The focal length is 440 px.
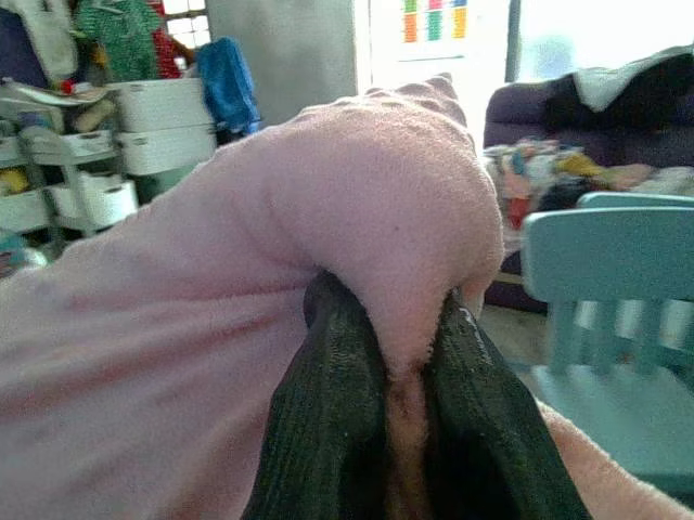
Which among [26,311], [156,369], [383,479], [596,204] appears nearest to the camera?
[383,479]

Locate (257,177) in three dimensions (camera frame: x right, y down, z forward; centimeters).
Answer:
(-2.1, -1.9, 10.5)

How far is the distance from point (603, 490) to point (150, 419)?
9.2cm

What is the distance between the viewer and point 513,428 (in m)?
0.060

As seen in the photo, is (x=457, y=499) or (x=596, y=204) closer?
(x=457, y=499)

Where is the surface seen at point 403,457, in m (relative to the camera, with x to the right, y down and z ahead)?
(0.008, 0.030, 0.066)

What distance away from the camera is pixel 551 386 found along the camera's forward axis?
0.925 meters

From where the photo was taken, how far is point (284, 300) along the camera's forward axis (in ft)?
0.367

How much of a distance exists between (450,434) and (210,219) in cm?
8.3

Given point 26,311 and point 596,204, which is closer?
point 26,311

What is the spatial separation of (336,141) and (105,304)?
87 mm

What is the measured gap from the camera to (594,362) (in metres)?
0.950

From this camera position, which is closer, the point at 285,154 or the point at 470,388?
the point at 470,388

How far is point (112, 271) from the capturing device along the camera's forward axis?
0.135 m

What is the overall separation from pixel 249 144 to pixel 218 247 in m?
0.028

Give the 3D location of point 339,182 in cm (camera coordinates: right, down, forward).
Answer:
(-0.1, -1.4, 8.3)

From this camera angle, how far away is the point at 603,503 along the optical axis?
0.073 metres

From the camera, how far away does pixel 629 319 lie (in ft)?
3.290

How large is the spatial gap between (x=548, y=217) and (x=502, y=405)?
888 mm

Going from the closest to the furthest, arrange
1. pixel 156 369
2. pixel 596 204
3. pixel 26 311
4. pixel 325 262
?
pixel 325 262, pixel 156 369, pixel 26 311, pixel 596 204

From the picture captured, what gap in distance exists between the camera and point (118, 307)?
126 millimetres

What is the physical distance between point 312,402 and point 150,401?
63 millimetres

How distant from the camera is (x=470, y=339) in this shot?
0.068 meters
